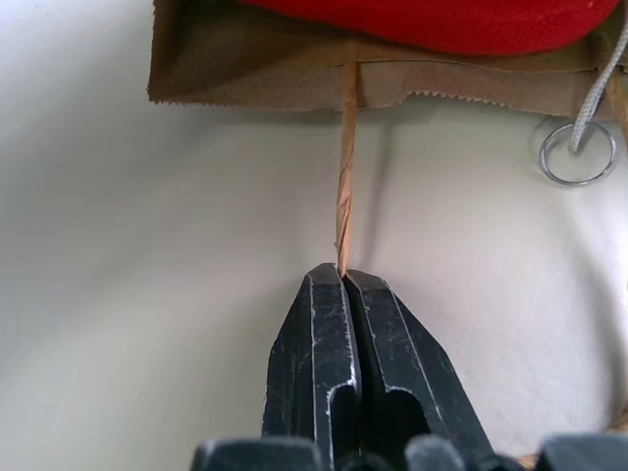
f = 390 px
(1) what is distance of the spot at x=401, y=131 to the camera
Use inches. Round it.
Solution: About 5 in
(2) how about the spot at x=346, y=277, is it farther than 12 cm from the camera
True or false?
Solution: False
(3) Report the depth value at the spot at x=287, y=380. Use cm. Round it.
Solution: About 6 cm
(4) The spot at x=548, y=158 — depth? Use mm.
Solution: About 114 mm
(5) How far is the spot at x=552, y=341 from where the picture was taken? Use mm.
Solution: About 94 mm
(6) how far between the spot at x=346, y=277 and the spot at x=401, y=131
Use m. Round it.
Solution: About 0.06 m
